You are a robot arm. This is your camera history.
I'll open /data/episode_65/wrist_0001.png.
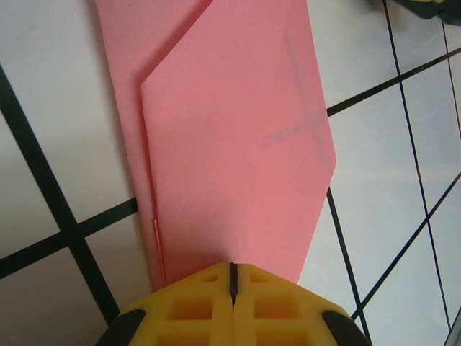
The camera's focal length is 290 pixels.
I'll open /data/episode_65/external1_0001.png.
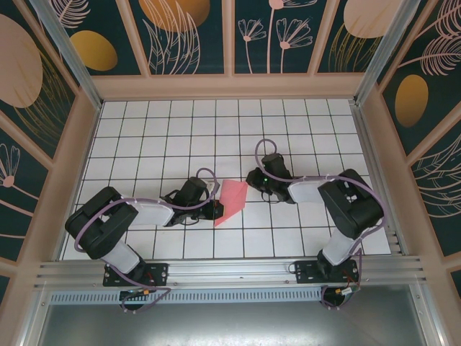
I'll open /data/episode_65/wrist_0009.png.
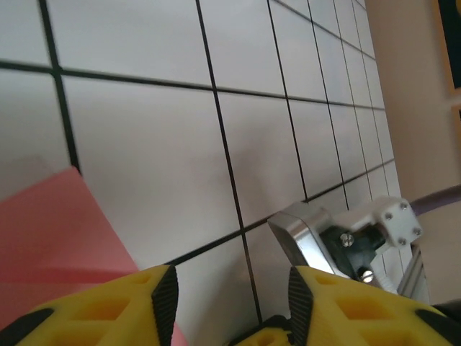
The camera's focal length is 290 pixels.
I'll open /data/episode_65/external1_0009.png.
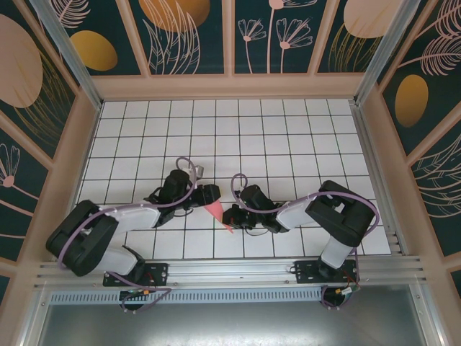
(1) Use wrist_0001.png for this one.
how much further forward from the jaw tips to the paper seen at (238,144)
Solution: around 0.027 m
